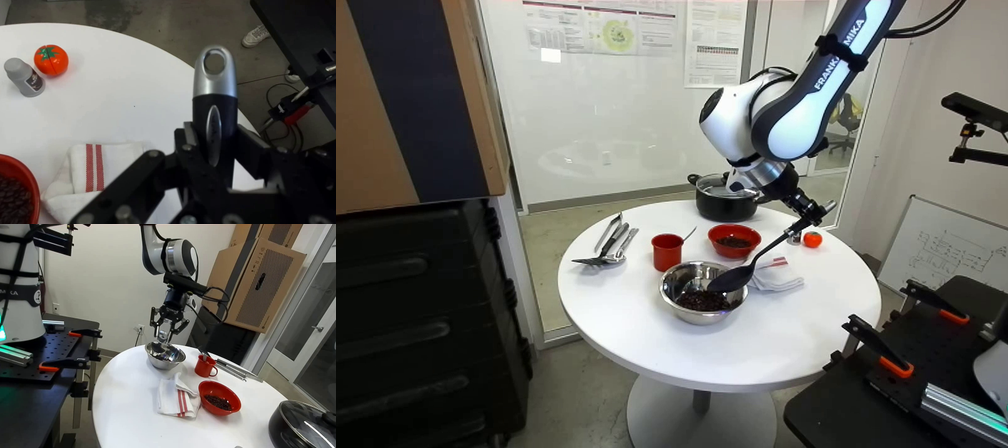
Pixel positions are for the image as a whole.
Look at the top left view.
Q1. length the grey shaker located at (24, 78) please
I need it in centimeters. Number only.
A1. 7.7

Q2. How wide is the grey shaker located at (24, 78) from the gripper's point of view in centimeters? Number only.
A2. 4.0

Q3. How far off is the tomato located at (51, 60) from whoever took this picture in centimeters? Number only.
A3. 41.5

